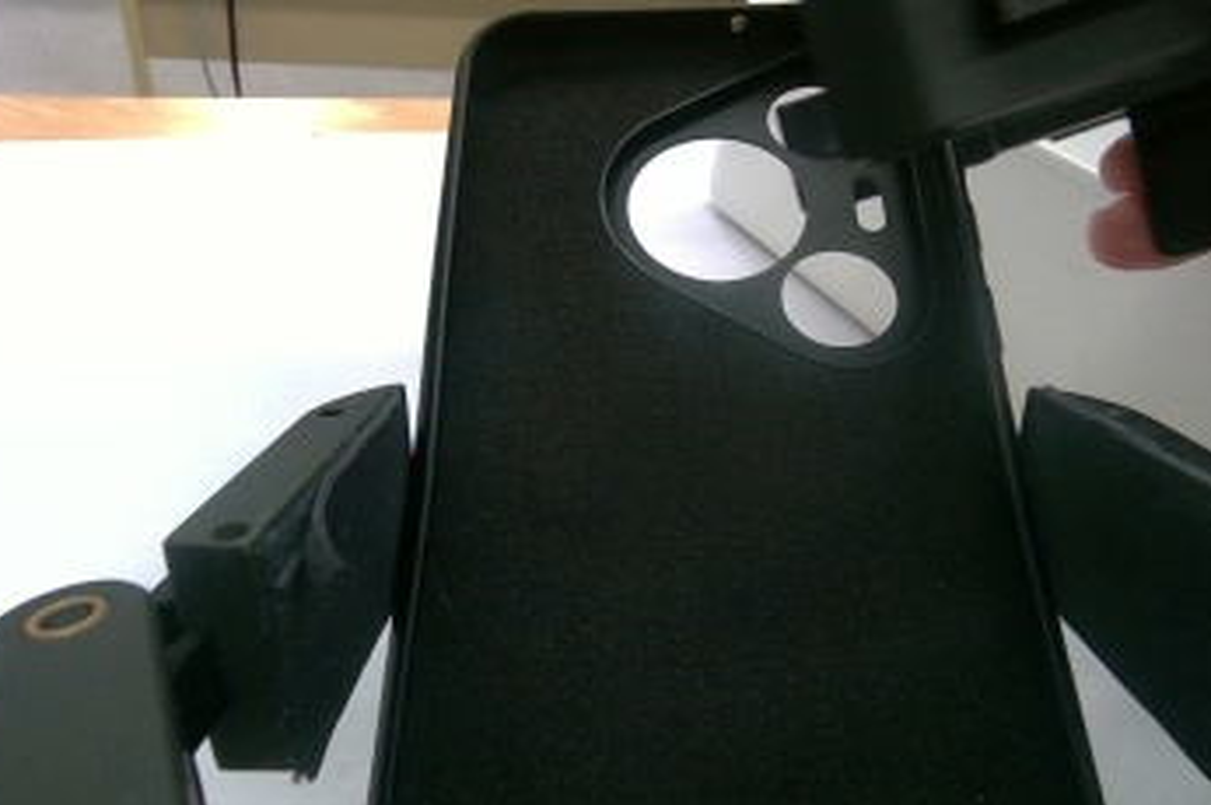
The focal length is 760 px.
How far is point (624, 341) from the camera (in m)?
0.10
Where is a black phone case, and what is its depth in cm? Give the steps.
Location: (729, 638)
Opposite edges: (421, 423), (1009, 423)
Span in the image = 1009 - 421 = 588 px
Physical span: about 7.0 cm
Distance from the camera = focal length * physical span / span in the image = 760 * 7.0 / 588 = 9.0 cm
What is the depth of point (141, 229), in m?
0.27
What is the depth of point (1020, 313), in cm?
25.6
